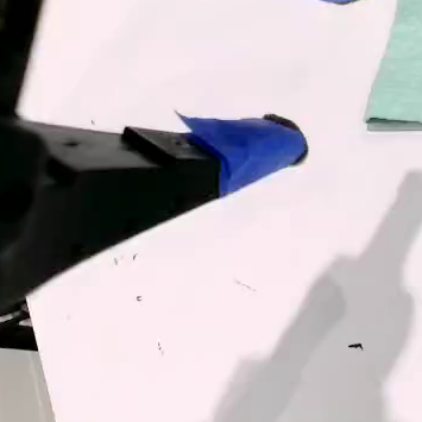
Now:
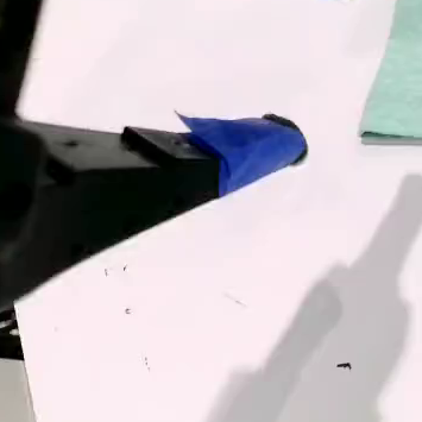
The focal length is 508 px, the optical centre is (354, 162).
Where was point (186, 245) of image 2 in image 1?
[193, 235]
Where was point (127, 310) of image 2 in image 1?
[138, 297]
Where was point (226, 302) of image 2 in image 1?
[235, 289]
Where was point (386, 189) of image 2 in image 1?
[393, 175]
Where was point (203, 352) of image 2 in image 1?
[214, 339]
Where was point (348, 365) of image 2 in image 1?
[360, 345]
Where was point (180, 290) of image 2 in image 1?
[189, 279]
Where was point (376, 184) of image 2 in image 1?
[382, 171]
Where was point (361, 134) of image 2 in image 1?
[367, 120]
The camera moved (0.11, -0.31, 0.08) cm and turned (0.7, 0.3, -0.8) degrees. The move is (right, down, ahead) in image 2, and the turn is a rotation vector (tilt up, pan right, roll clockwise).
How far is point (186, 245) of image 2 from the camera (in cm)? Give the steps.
Same point in image 1: (193, 235)
Lens distortion: too large to triangulate
Depth ≈ 22.6 cm
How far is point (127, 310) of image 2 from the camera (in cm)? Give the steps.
Same point in image 1: (138, 297)
Lens distortion: too large to triangulate
Depth ≈ 23.0 cm
